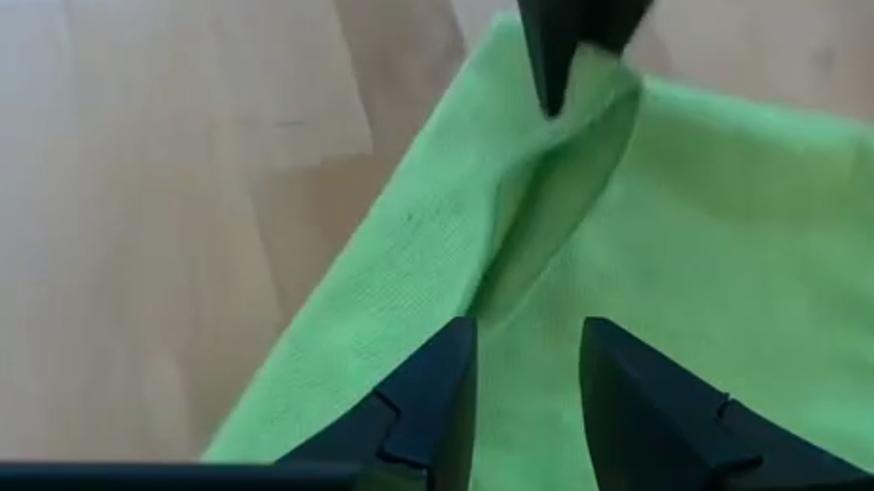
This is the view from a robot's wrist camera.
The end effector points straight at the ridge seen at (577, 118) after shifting 0.7 inches right and 1.1 inches up.
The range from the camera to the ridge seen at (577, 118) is 7.1 inches.
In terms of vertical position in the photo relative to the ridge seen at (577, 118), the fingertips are further down.
